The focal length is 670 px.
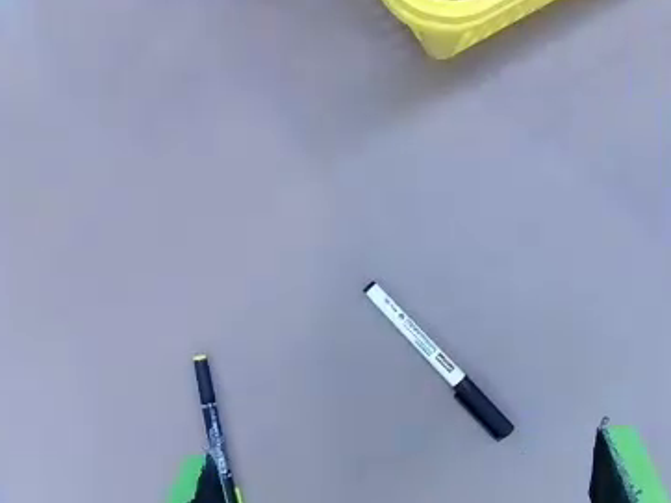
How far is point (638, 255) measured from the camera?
424 mm

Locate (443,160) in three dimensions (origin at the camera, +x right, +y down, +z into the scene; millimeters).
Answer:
(72, -60, 438)

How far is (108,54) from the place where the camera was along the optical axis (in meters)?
0.46

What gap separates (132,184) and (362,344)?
19.6 cm

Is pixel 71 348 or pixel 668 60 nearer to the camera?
pixel 668 60

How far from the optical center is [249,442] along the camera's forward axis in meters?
0.45

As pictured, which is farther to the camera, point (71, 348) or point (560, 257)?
point (71, 348)

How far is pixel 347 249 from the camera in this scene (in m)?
0.44

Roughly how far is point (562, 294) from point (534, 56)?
0.16 m

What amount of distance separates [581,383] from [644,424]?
0.06 meters

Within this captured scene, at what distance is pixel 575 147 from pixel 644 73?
0.251ft

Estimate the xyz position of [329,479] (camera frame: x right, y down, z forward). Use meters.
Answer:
(-0.005, 0.157, 0.444)

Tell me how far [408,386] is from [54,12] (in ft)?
1.26

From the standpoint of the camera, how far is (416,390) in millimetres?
439

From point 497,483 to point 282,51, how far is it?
33.2 cm

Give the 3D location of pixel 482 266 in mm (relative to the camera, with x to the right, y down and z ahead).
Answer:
(97, 10, 435)

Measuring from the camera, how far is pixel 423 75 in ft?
1.44

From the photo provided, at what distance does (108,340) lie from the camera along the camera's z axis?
1.516ft

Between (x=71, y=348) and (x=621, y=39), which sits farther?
(x=71, y=348)

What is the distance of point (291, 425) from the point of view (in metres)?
0.45

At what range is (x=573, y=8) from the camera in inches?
16.88
